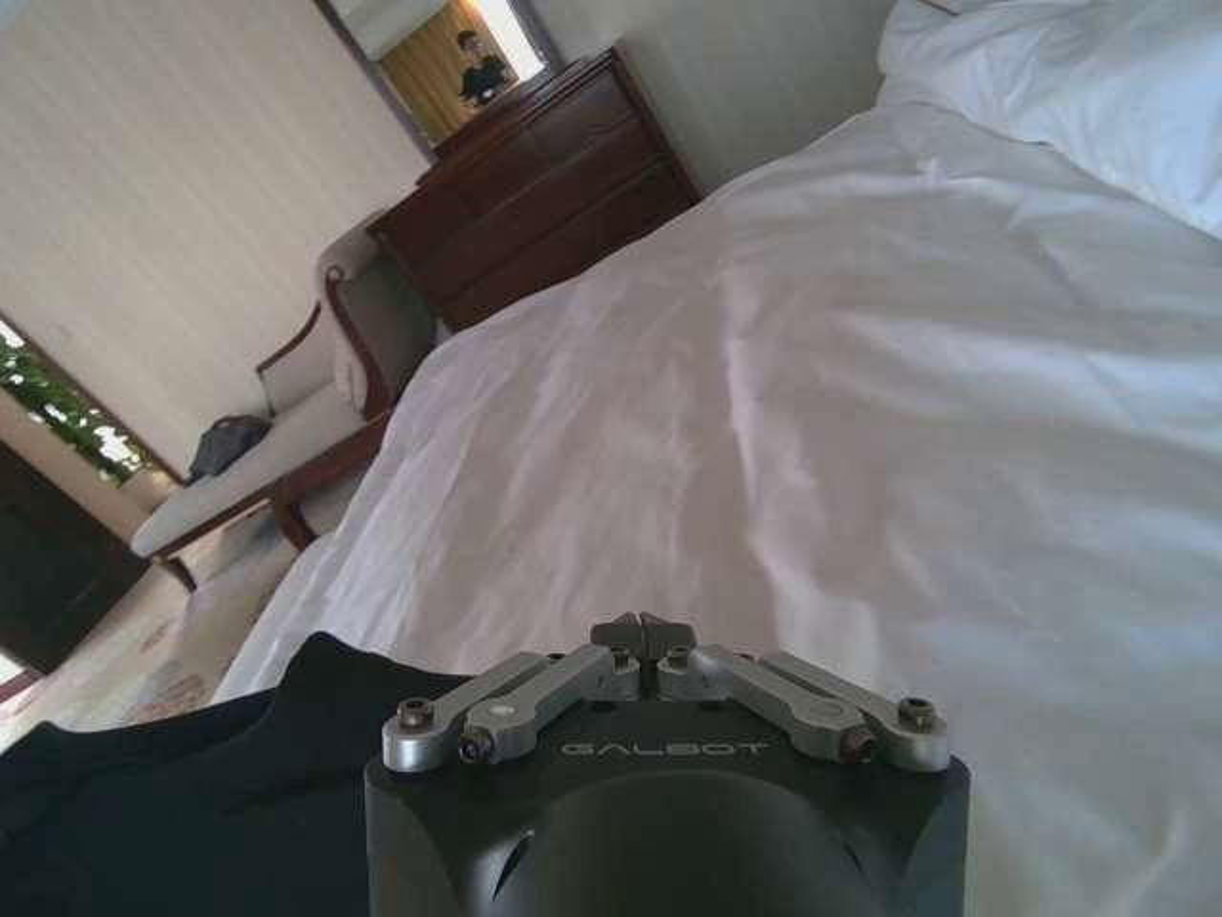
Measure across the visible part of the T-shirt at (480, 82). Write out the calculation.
Actual size ≈ 19.4 cm
Edge pixels: (468, 98), (499, 59)
Size in the image = √((499 − 468)² + (98 − 59)²) = 50 px
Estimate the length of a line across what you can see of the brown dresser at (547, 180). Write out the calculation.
Actual size ≈ 111.2 cm
Edge pixels: (402, 266), (653, 119)
Size in the image = √((653 − 402)² + (266 − 119)²) = 291 px
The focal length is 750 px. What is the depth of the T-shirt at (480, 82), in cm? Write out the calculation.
Distance = focal length × actual size / size in the image = 750 × 19.4 / 50 = 291.0 cm
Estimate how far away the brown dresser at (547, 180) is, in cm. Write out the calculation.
Distance = focal length × actual size / size in the image = 750 × 111.2 / 291 = 286.6 cm
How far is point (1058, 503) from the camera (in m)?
0.423
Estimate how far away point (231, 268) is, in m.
3.534
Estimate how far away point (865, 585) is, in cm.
44.9
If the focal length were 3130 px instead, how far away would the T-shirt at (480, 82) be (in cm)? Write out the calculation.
Distance = focal length × actual size / size in the image = 3130 × 19.4 / 50 = 1214.4 cm
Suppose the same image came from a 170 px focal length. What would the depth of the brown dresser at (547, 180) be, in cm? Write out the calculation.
Distance = focal length × actual size / size in the image = 170 × 111.2 / 291 = 65.0 cm
